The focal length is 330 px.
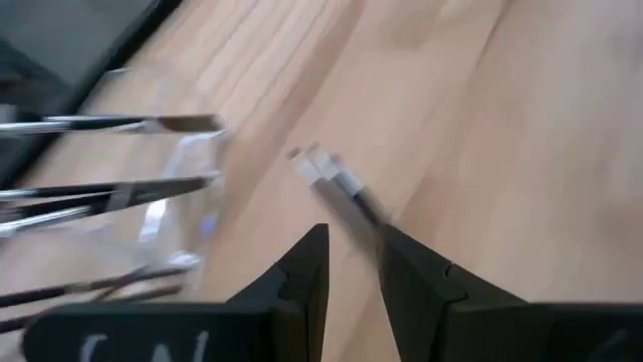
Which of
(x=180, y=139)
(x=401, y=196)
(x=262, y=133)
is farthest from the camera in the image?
(x=180, y=139)

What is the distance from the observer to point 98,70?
384 mm

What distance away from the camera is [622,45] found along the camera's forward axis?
212 millimetres

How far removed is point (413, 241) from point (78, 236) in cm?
31.8

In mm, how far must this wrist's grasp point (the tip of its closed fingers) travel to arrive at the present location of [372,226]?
101

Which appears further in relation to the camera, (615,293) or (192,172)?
(192,172)

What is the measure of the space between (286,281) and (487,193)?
16.7 cm

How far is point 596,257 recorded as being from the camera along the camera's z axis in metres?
0.165

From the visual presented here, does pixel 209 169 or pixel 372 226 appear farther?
pixel 209 169

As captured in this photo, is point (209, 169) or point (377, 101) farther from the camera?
point (209, 169)

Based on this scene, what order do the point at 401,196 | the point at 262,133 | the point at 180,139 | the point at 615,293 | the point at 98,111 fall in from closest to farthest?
the point at 615,293, the point at 401,196, the point at 262,133, the point at 180,139, the point at 98,111

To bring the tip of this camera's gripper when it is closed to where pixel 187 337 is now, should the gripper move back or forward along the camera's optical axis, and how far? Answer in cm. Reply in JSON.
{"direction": "back", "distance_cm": 7.5}

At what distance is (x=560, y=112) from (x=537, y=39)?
0.067m

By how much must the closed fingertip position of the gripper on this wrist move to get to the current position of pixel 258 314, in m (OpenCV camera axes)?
(-0.017, -0.005, -0.075)

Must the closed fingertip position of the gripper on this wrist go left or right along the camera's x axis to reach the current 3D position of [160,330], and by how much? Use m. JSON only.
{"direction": "left", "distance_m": 0.028}

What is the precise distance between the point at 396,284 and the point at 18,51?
10.751 feet

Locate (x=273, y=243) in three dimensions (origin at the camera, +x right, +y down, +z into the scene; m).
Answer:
(-0.035, 0.041, 0.225)

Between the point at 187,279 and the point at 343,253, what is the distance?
11.6 centimetres

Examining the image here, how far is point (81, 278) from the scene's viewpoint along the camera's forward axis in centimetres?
26.5

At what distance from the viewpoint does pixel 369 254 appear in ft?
0.660

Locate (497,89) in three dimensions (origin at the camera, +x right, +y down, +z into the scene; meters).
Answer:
(0.121, -0.066, 0.226)

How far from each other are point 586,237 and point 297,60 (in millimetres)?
255

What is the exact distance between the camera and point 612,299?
155mm

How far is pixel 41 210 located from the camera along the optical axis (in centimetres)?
18.7

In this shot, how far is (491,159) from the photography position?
205mm

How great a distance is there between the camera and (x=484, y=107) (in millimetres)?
223

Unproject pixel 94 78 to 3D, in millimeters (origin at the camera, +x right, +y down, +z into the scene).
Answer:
(-271, -124, 381)
